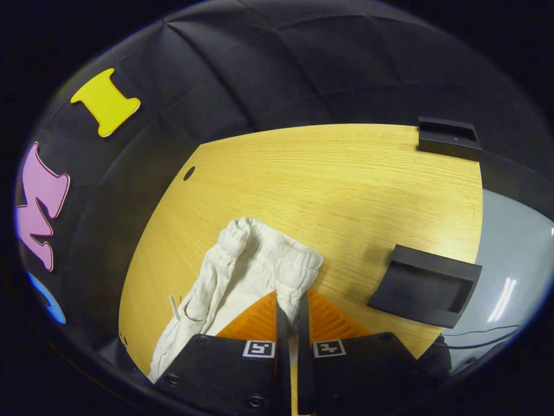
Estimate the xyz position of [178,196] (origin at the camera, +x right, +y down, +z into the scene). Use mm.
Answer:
(-283, -39, 473)

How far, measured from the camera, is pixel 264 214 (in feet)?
0.797

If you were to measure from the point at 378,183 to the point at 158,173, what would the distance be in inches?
24.90

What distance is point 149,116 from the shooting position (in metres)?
0.411

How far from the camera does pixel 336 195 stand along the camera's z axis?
0.652 ft

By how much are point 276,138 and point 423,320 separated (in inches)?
15.07

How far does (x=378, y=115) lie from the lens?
43.6 cm

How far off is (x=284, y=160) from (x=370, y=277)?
0.748 ft

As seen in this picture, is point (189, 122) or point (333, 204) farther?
point (189, 122)

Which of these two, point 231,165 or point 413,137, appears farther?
point 231,165

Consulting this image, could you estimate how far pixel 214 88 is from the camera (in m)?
0.500

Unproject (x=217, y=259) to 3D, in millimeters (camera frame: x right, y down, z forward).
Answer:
(-59, 56, 167)

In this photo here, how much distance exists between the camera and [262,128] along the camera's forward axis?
0.664 metres

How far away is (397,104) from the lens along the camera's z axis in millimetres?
367

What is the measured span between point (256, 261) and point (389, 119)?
57.2 cm

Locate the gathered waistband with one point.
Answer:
(289,268)

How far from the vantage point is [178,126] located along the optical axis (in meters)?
0.520

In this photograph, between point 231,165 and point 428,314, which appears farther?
point 231,165
